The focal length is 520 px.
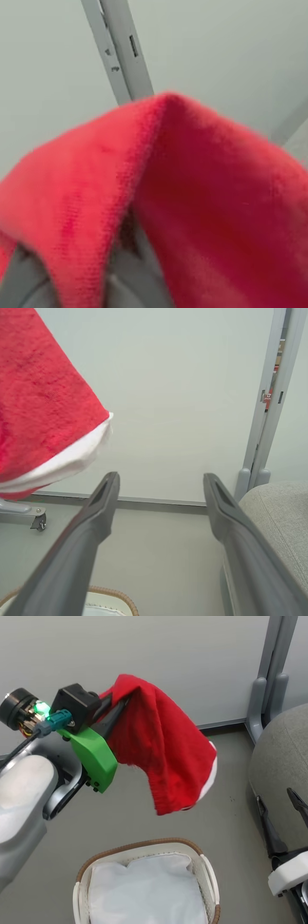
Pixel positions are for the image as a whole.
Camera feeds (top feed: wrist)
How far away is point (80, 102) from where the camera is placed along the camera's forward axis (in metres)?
0.773

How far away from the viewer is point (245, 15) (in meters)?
1.008

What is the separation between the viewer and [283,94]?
1147 mm

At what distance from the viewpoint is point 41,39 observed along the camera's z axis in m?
0.708

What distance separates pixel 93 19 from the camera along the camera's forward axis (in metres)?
0.768

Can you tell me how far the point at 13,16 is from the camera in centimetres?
67.1
